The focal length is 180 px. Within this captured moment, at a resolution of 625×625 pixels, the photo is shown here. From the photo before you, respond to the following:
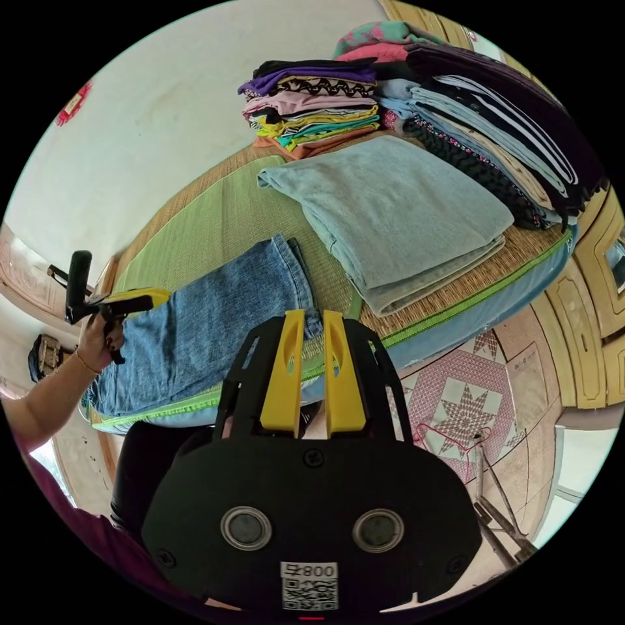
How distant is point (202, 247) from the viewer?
0.437 metres

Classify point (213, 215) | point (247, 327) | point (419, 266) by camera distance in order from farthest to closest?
point (213, 215), point (247, 327), point (419, 266)

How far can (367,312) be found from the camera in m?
0.258

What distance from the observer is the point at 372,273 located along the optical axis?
0.212 meters

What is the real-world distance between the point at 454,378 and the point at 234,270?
3.285 ft

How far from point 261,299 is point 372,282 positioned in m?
0.187

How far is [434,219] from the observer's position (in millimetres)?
227

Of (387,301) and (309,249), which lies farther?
(309,249)

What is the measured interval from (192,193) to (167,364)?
2.742 feet

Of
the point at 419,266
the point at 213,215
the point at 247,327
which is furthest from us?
the point at 213,215

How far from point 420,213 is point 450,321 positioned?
0.174 m

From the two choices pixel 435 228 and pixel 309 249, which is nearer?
pixel 435 228

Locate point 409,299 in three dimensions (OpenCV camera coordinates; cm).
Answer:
(13.0, -2.4, 23.6)

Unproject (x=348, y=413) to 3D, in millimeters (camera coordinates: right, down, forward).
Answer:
(13, 36, 63)

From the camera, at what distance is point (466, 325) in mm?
245

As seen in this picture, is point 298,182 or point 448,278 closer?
point 448,278

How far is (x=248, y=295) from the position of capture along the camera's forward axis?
31.7 centimetres

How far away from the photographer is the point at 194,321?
34.1 cm

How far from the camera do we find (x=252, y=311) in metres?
0.304

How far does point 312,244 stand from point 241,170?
0.579m

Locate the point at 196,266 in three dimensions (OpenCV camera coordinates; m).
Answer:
(-0.312, -0.133, 0.414)

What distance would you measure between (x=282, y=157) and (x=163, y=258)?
1.849 ft

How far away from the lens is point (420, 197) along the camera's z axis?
0.244m
